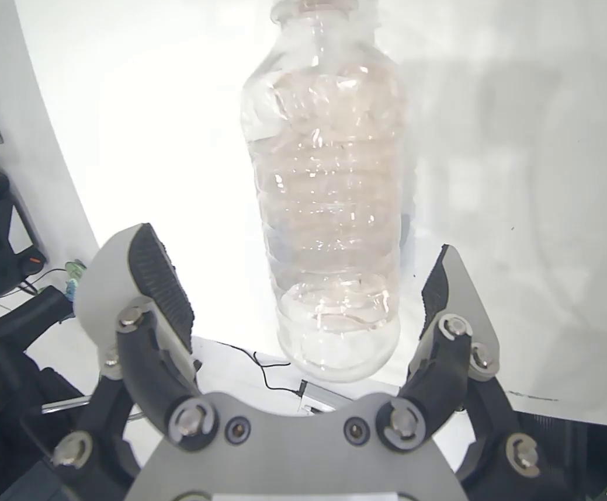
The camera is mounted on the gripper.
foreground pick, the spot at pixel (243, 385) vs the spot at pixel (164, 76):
The spot at pixel (164, 76)
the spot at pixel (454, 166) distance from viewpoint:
0.13 metres
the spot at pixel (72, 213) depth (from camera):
1.21 metres
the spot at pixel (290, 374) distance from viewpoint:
1.29 metres
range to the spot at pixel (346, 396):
1.25 metres
